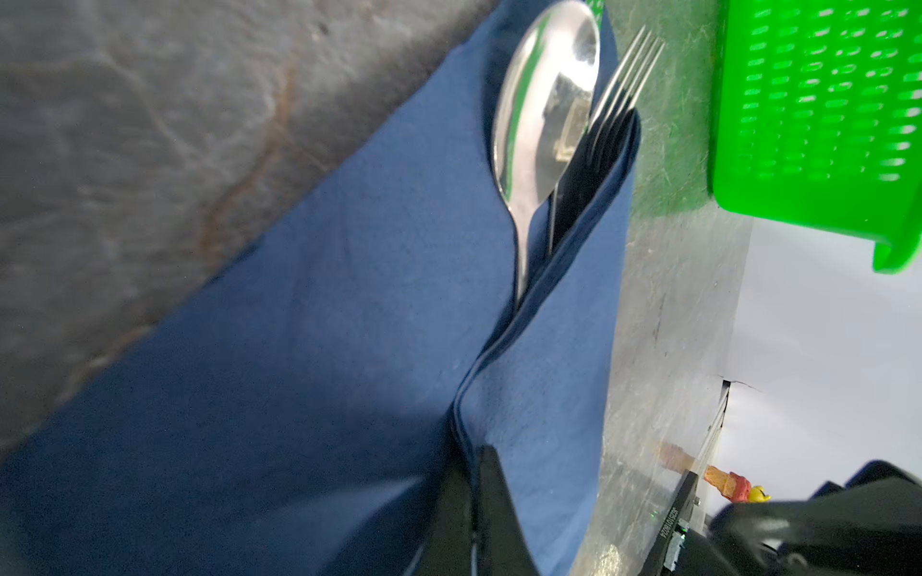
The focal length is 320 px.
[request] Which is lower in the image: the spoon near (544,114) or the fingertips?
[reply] the fingertips
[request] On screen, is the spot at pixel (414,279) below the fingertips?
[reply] no
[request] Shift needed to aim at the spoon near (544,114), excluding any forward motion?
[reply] right: 0.8 in, up: 3.4 in
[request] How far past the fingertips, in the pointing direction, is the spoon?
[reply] 1.0 in
